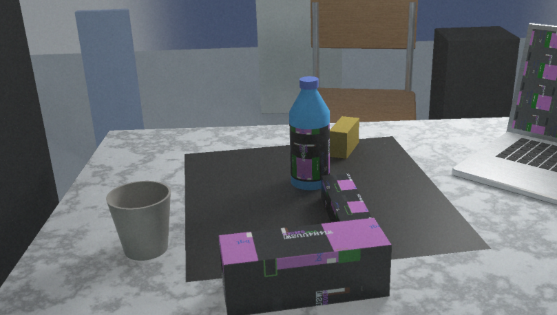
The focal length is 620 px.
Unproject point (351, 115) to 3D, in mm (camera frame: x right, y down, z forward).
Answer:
(271, -157, 2288)

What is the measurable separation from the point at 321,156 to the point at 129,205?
0.315 m

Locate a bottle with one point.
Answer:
(309,137)

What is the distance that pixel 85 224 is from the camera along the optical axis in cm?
93.4

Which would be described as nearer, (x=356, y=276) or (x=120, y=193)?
(x=356, y=276)

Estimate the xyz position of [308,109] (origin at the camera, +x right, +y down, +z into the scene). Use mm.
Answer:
(46, -75, 968)

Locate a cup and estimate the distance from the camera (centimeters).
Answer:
(143, 222), 80.4 centimeters

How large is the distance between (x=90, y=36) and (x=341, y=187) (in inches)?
85.68

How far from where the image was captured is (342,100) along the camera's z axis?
2449 mm

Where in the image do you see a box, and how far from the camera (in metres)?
(344, 137), 1.112 metres

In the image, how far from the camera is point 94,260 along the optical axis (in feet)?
2.758

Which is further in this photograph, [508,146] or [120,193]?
[508,146]

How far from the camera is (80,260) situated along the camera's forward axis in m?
0.842

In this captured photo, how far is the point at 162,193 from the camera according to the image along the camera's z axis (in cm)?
86.0

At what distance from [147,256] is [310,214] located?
0.254 metres

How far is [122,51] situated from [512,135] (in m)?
2.067

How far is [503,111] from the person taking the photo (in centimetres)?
229.8

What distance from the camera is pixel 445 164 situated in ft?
3.579

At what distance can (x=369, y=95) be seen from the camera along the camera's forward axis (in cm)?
249.4

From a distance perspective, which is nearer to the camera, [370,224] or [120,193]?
[370,224]
